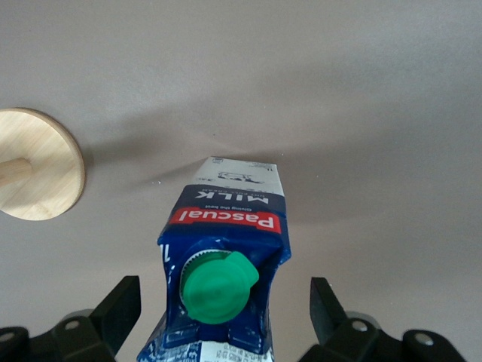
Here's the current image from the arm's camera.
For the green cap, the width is 3.1 cm.
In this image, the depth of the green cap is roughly 12.8 cm.
